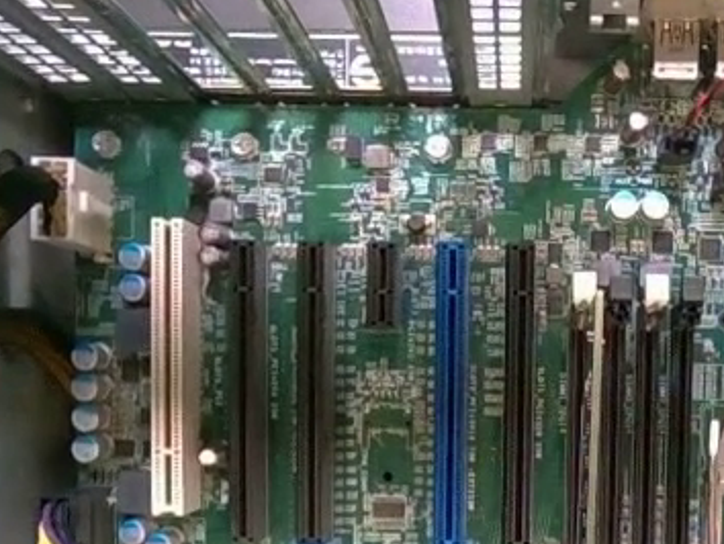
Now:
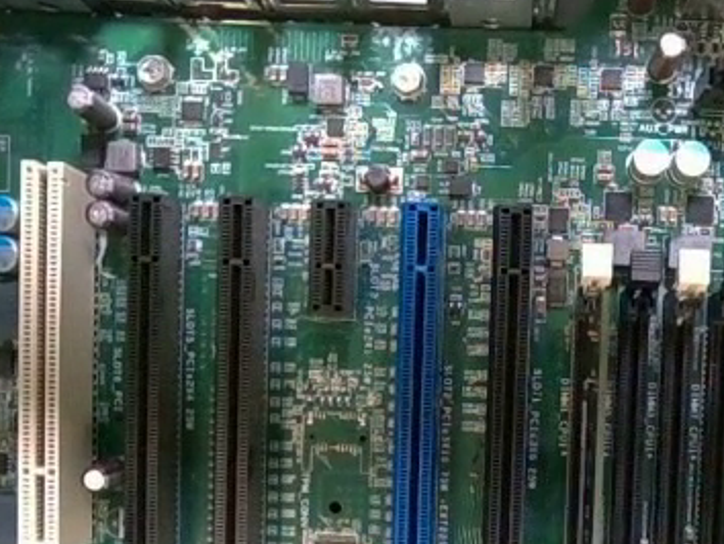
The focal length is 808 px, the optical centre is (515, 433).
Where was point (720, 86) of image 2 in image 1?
[674, 152]
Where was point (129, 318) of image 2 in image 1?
[230, 334]
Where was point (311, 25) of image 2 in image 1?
[362, 107]
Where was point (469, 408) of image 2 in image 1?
[489, 397]
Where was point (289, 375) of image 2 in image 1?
[350, 375]
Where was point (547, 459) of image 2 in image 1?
[549, 435]
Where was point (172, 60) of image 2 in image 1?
[257, 136]
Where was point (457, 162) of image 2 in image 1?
[476, 209]
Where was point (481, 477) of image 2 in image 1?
[500, 450]
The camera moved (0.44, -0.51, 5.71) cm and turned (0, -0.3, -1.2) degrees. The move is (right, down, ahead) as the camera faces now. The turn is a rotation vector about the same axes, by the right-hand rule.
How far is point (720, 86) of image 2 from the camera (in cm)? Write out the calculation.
Match in image 1: (674, 152)
Lens distortion: small
Corrected for the turn = (674, 152) rotated by (0, 0.3, 1.2) degrees = (684, 155)
Parallax in y = 155 - 86 = 69 px
Pixels from centre = 155 - 433 = -278 px
Depth = (focal length * move down - pixels from centre * move ahead) / parallax = (808 * (-0.51) - (-278) * 5.71) / 69 = (-412.08 - (-1587.38)) / 69 = 1175.3 / 69 = 17.0 cm
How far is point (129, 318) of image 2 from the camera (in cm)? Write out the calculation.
Match in image 1: (230, 334)
Lens distortion: small
Corrected for the turn = (230, 334) rotated by (0, 0.3, 1.2) degrees = (237, 328)
Parallax in x = 237 - 129 = 108 px
Pixels from centre = 237 - 515 = -278 px
Depth = (focal length * move right - pixels from centre * move ahead) / parallax = (808 * 0.44 - (-278) * 5.71) / 108 = (355.52 - (-1587.38)) / 108 = 1942.9 / 108 = 18.0 cm
